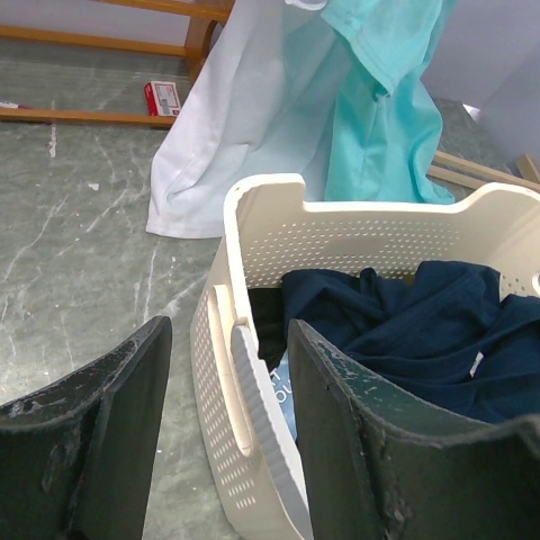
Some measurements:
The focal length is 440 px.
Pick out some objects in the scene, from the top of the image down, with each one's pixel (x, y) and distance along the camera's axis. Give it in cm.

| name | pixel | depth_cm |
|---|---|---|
| red and white box | [162, 99] | 62.0 |
| white cloth | [262, 99] | 53.8 |
| turquoise garment | [387, 128] | 64.2 |

